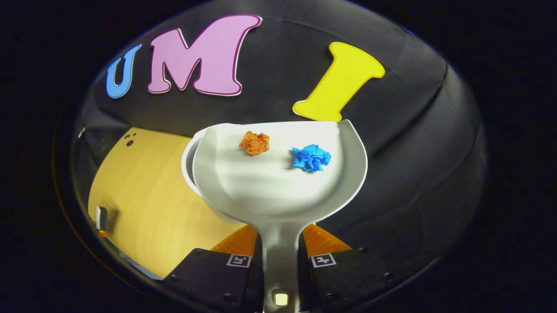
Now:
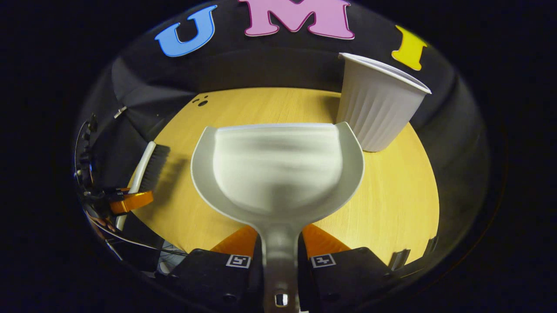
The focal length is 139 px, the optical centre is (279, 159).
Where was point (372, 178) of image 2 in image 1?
hidden
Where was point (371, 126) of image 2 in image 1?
hidden
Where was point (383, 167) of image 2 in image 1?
hidden
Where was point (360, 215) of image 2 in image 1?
hidden
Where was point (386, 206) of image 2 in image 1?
hidden
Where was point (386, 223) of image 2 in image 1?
hidden
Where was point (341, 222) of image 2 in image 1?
hidden
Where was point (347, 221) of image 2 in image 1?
hidden
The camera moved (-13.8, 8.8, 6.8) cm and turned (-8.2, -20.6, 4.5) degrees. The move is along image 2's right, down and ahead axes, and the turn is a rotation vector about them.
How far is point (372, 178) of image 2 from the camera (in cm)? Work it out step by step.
In image 1: hidden, so can't triangulate
Depth by eye ≈ 25.7 cm
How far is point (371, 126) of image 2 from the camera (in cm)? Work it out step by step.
In image 1: hidden, so can't triangulate
Depth by eye ≈ 22.2 cm
